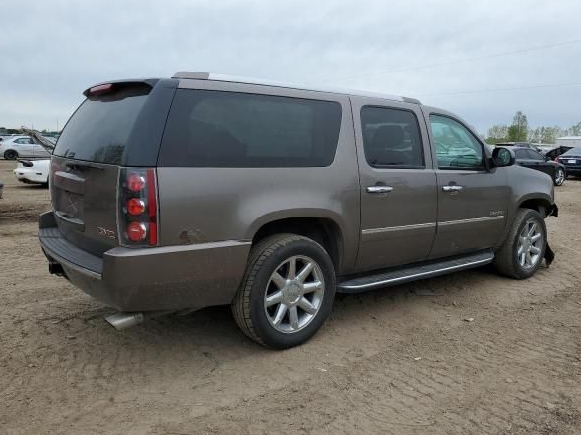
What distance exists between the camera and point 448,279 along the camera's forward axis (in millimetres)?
5654

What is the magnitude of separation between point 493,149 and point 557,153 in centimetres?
2771

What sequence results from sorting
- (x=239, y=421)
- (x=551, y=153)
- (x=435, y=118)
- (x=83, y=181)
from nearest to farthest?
1. (x=239, y=421)
2. (x=83, y=181)
3. (x=435, y=118)
4. (x=551, y=153)

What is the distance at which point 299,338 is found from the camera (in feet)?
12.2

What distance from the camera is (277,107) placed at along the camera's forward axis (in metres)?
3.67

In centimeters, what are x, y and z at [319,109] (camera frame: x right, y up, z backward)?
(22, 83, -392)

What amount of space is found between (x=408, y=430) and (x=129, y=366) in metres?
1.86

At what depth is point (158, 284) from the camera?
10.1 feet

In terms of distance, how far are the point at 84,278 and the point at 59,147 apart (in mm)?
1266

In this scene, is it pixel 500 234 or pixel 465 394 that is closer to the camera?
pixel 465 394

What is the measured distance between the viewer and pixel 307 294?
12.6 feet

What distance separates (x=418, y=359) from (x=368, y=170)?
4.81ft

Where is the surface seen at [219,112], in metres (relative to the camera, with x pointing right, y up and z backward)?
(-0.47, 0.69, -3.37)

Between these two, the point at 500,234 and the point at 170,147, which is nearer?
the point at 170,147

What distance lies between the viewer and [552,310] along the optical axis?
4717 mm

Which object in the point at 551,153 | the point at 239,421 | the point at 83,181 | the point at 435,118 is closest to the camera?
the point at 239,421

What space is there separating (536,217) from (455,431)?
371 centimetres

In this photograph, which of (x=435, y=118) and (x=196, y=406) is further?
(x=435, y=118)

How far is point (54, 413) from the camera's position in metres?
2.87

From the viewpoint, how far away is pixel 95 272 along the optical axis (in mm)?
3173

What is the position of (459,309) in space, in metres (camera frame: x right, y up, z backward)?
(1.55, -0.84, -4.71)

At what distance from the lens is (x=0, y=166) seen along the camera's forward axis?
25.2 meters

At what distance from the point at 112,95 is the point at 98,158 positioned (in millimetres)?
579
